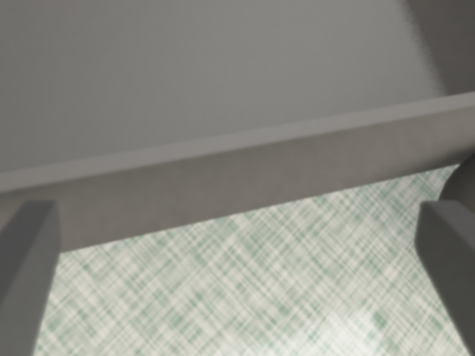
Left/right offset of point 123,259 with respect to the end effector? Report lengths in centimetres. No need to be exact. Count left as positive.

3

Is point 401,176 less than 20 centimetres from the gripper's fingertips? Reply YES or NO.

YES.

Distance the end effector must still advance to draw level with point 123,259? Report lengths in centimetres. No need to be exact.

7

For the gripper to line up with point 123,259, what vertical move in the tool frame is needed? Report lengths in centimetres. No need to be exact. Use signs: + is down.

5

